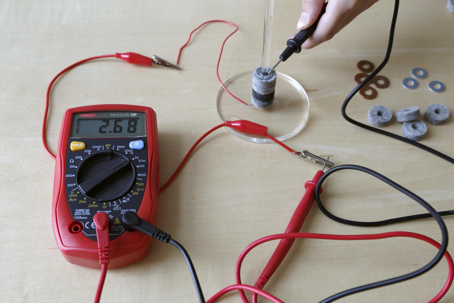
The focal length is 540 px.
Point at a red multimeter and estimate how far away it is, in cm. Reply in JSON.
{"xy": [105, 180], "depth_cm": 40.6}
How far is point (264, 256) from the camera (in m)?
0.401
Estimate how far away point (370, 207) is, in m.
0.426
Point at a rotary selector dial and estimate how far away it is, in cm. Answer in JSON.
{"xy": [105, 176], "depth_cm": 40.5}
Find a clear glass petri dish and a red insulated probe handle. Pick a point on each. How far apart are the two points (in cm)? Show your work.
Clear glass petri dish: pixel (270, 117), depth ≈ 47.9 cm
Red insulated probe handle: pixel (290, 228), depth ≈ 40.7 cm
Offset across the image ≈ 8.8 cm
Depth offset = 47.9 - 40.7 = 7.2 cm
Distance = sqrt(offset across the image^2 + depth offset^2) = sqrt(8.8^2 + 7.2^2) = 11.4 cm
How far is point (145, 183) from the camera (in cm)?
40.8
